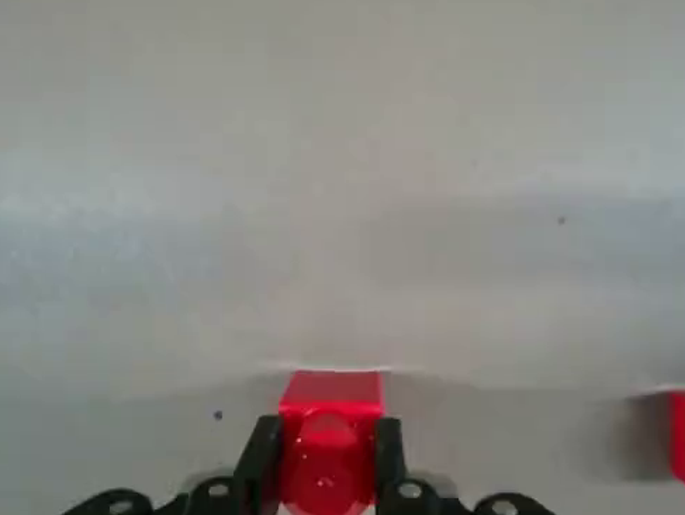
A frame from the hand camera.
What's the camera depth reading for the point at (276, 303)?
Roughly 19.2 centimetres.

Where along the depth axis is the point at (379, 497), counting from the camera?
About 11.2 centimetres.

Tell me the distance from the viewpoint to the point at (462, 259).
Looks like 18.8 centimetres.

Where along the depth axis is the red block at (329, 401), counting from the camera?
15.8 centimetres, roughly.

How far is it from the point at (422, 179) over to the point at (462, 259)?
roughly 3.1 centimetres

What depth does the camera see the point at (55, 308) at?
Around 19.7 centimetres.

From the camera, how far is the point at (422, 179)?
I'd say 18.8 centimetres.

